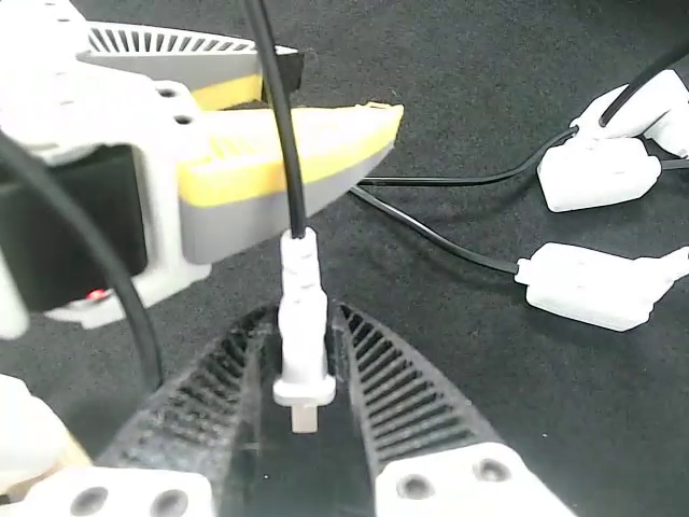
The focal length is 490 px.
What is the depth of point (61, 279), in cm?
8.9
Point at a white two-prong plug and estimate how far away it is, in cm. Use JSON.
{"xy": [303, 357], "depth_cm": 11.9}
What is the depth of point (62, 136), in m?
0.082
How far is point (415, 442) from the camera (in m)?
0.085
